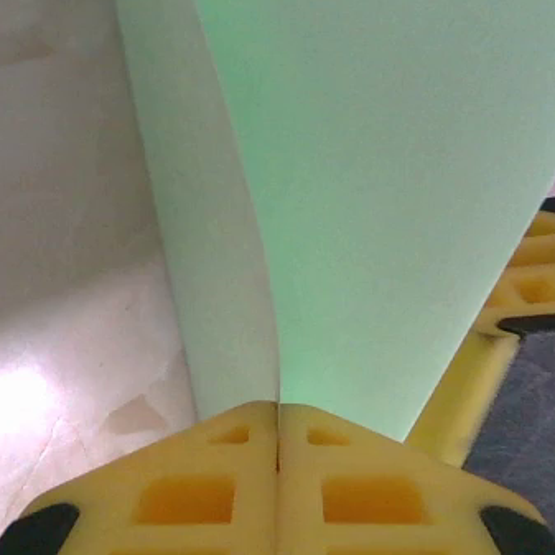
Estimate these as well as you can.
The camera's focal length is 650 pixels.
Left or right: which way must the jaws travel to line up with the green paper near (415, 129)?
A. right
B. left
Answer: A
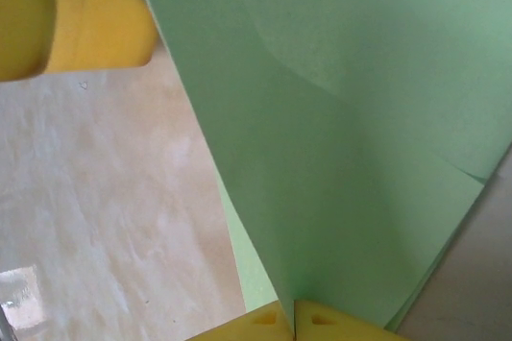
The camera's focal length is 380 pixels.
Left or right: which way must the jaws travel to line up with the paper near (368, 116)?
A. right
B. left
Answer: A
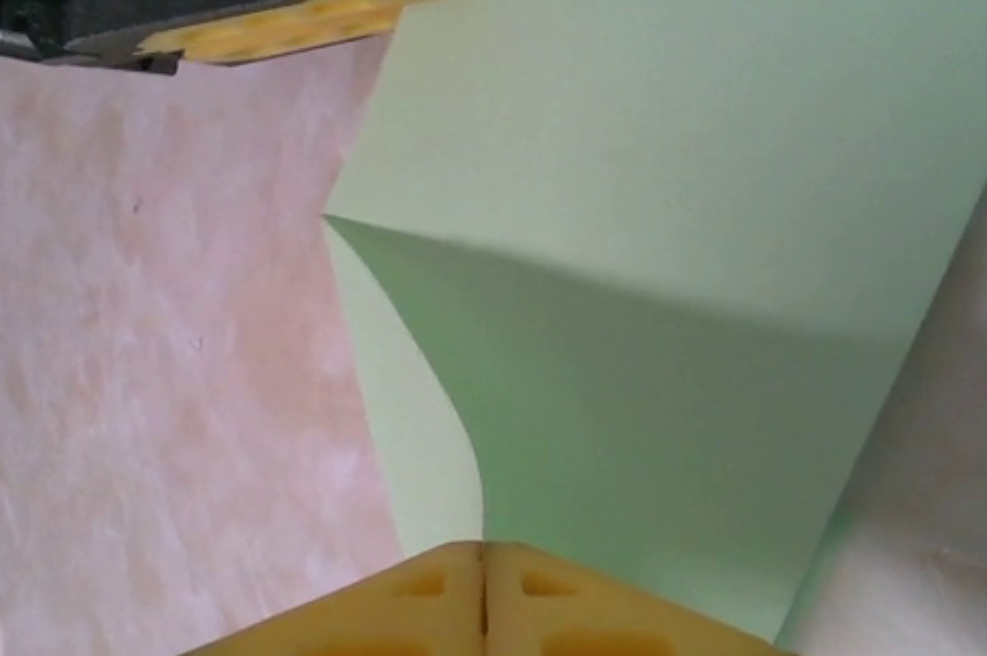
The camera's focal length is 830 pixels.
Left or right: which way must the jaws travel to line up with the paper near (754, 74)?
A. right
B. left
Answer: A
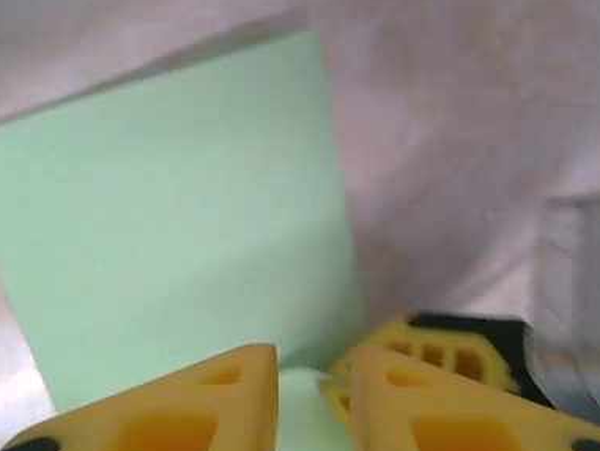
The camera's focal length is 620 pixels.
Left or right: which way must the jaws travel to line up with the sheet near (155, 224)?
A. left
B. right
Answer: A
